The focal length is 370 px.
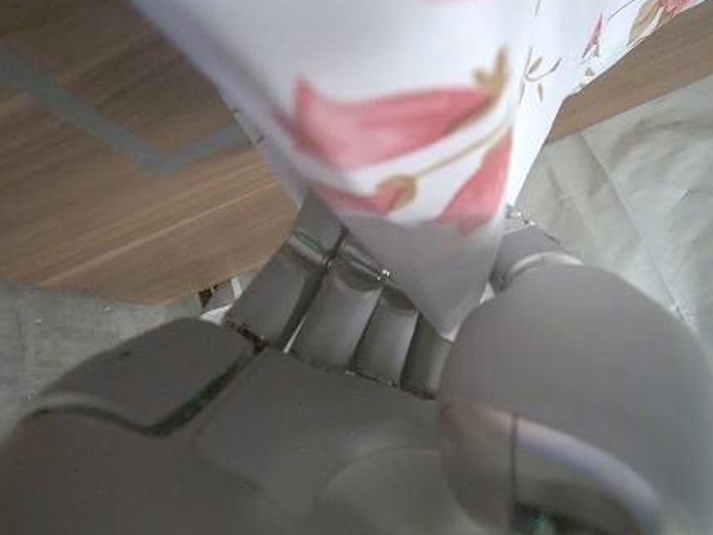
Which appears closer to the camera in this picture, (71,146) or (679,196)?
(71,146)

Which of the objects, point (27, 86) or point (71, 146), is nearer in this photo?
point (27, 86)

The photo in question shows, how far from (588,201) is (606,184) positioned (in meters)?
0.030

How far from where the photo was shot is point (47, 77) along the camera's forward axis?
9.25 inches

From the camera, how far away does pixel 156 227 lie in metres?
0.398

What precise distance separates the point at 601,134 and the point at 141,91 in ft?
1.705

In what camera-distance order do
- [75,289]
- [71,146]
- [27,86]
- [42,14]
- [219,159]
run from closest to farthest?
[42,14]
[27,86]
[71,146]
[219,159]
[75,289]

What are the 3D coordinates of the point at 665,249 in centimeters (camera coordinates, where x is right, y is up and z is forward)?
(37.5, 2.1, 41.2)

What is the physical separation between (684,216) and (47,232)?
0.672 metres

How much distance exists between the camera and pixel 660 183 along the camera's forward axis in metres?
0.433

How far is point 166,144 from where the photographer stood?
30.5cm

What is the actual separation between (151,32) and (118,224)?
201 mm

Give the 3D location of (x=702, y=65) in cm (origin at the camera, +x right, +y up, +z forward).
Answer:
(43.0, 23.2, 42.9)

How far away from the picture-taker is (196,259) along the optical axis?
48.7 centimetres

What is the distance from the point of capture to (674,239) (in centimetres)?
41.1

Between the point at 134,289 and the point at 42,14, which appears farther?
the point at 134,289

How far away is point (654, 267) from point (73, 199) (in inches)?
23.49

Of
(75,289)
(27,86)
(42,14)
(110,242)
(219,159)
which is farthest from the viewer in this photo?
(75,289)

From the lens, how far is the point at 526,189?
19.31 inches

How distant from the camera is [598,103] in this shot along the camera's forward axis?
443mm

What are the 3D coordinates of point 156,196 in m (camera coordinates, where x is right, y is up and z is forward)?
(-0.177, 0.058, 0.354)

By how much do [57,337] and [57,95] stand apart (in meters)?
0.321

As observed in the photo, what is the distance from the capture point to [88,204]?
33.8cm
